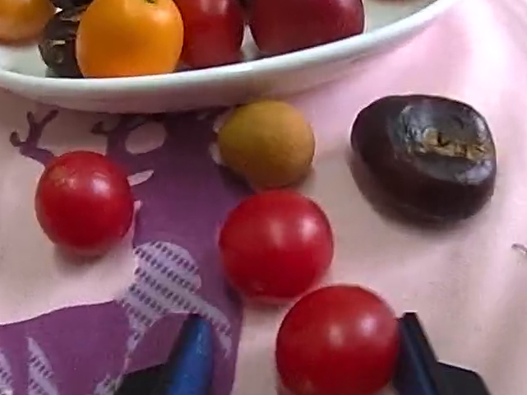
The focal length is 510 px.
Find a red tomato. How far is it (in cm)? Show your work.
Pixel: (337, 343)
Edge pixels: (275, 351), (399, 351)
Apparent span = 399 − 275 = 124 px
Physical span ≈ 2.7 cm
Depth = focal length × physical span / apparent span = 510 × 2.7 / 124 = 11.1 cm
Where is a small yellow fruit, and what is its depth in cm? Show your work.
Pixel: (264, 142)
Edge pixels: (217, 144), (314, 144)
Apparent span = 314 − 217 = 97 px
Physical span ≈ 2.9 cm
Depth = focal length × physical span / apparent span = 510 × 2.9 / 97 = 15.2 cm
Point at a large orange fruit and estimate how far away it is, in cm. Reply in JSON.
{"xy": [131, 31], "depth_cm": 14.1}
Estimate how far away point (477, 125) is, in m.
0.15
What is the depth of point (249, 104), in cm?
14.9
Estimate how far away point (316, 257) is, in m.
0.12
